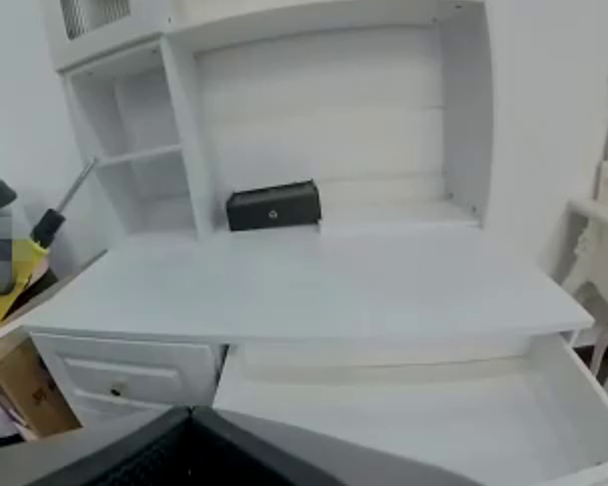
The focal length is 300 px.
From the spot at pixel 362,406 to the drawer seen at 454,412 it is 0.142 m.
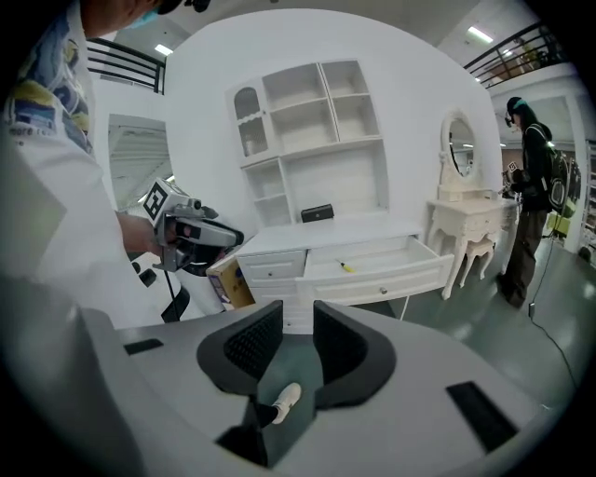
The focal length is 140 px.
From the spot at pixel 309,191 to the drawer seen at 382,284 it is 0.905 m.
